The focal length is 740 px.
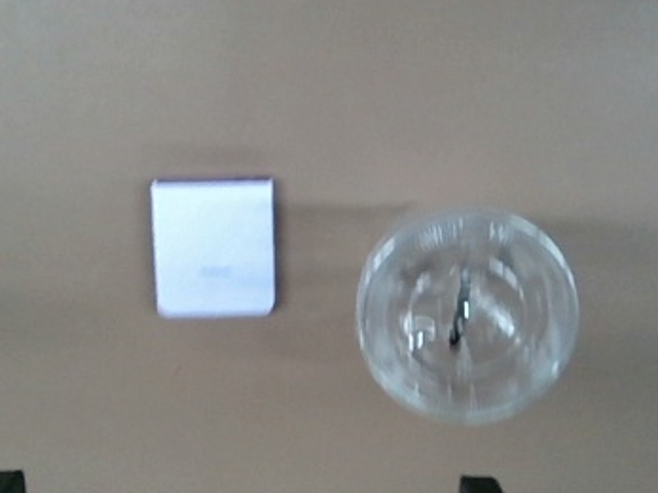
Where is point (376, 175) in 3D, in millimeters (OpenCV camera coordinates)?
(29, -45, 460)

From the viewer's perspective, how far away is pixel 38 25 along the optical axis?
43.9cm

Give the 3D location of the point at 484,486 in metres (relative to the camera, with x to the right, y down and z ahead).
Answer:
(0.029, 0.045, 0.140)

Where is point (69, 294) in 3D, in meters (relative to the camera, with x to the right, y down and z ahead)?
(-0.171, 0.032, 0.475)

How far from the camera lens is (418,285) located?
1.090 feet

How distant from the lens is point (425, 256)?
0.328 m

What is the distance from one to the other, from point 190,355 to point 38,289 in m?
0.109

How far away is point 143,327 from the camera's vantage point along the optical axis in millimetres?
481

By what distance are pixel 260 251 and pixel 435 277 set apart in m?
0.161

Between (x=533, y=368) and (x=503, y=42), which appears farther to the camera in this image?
(x=503, y=42)

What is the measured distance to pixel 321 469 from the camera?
504 mm

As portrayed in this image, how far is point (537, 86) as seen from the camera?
450 millimetres

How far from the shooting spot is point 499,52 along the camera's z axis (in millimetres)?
445

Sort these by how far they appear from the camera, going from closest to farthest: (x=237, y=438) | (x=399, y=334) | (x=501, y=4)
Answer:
(x=399, y=334) < (x=501, y=4) < (x=237, y=438)

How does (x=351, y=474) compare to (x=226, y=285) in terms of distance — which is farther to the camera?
(x=351, y=474)

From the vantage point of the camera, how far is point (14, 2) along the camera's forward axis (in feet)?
1.429

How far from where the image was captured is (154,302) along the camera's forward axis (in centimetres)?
47.7

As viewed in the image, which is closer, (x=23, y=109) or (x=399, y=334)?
(x=399, y=334)

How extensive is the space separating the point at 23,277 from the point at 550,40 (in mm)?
365

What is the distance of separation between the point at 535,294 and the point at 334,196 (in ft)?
0.546

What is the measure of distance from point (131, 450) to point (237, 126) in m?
0.233

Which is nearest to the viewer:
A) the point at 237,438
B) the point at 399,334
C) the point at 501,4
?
the point at 399,334

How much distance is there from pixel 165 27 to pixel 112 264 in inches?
6.07
